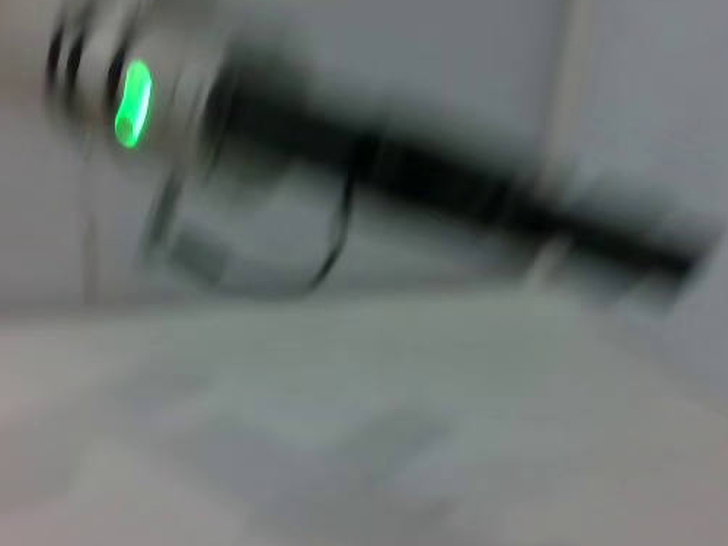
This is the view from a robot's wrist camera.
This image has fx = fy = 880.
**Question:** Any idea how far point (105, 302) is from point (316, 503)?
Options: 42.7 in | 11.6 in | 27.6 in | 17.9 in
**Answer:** 11.6 in

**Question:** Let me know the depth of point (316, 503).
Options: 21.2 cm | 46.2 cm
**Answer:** 46.2 cm

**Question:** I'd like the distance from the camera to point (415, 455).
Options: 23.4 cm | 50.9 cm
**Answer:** 50.9 cm

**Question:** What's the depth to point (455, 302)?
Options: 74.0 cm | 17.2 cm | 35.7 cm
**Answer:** 74.0 cm

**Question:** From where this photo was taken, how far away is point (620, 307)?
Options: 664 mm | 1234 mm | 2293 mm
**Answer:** 664 mm

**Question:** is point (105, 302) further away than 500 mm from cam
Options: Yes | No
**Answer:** Yes

